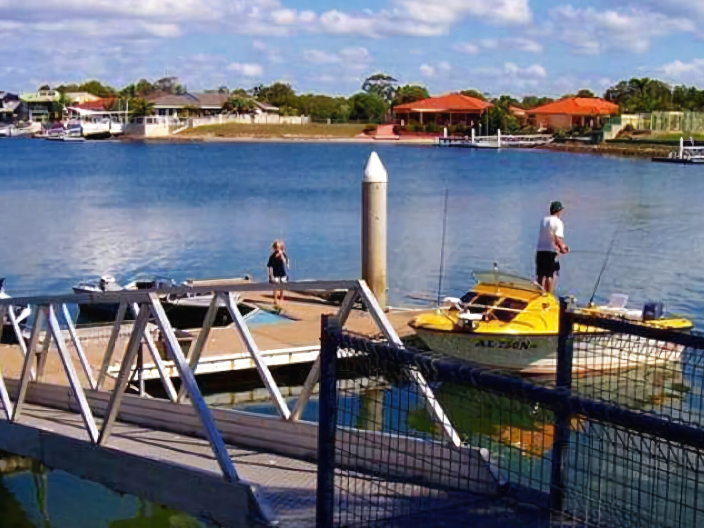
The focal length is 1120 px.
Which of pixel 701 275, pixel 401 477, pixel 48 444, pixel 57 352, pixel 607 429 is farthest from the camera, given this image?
pixel 701 275

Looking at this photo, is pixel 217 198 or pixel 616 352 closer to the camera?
pixel 616 352

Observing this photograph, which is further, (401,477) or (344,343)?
(401,477)

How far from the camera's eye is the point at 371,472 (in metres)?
7.14

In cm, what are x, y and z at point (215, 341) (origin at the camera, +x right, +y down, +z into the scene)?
(-227, 129, 1868)

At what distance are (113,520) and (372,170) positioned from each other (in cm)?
992

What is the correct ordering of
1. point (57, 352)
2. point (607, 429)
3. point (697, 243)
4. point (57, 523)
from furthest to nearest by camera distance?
point (697, 243) > point (57, 352) > point (57, 523) > point (607, 429)

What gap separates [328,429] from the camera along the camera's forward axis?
6.14m

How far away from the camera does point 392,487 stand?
755 cm

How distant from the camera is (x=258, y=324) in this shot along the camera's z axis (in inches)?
790

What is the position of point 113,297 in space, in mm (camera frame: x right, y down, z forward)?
(-1994, 278, 9360)

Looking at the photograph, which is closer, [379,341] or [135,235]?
[379,341]

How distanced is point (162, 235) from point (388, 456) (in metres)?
40.6

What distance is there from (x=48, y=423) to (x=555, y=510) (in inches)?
210

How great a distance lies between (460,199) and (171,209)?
679 inches

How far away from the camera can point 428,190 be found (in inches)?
2879

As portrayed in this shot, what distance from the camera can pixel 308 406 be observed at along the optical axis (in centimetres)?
1691

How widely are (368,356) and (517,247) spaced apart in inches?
1466

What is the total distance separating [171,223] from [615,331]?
45.9 meters

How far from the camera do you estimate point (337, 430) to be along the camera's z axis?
741 centimetres

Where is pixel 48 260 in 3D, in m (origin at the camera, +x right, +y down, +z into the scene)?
(-10.47, -0.13, 38.48)

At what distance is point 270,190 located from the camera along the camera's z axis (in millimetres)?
75154

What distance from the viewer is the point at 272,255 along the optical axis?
75.0 feet
